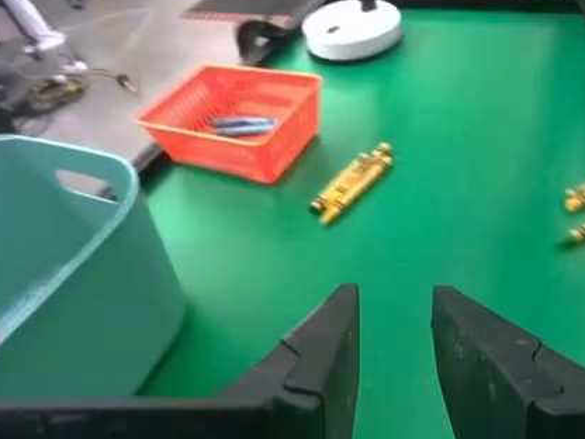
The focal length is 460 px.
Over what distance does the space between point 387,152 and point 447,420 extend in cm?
24.2

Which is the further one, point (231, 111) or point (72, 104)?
point (72, 104)

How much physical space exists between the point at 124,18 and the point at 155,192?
3.523m

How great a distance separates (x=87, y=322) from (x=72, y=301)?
19 millimetres

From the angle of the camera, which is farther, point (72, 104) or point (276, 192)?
point (72, 104)

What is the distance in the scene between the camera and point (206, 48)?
9.242 feet

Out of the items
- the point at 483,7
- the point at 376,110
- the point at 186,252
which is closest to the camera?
the point at 186,252

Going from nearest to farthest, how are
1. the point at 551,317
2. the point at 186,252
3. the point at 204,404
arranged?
the point at 204,404
the point at 551,317
the point at 186,252

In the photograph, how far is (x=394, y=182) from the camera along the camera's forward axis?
392mm

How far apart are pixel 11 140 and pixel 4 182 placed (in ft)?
0.124

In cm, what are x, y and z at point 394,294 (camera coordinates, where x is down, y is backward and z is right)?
(5.3, -31.2, 7.2)

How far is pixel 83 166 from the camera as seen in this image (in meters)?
0.318

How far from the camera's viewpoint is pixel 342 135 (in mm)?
457

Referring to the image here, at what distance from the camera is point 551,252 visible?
0.986 ft

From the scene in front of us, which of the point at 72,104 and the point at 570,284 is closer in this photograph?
the point at 570,284

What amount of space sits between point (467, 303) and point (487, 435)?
0.091 feet

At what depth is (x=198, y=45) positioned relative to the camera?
2.876m

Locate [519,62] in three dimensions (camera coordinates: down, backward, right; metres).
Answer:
(-0.173, -0.470, 0.249)

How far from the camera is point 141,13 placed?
3504 mm

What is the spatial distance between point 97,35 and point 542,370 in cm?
380.1

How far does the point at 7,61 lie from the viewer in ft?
10.396

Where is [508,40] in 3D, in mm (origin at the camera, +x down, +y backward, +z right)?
(-212, -507, 254)

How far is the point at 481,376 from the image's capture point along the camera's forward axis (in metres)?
0.071
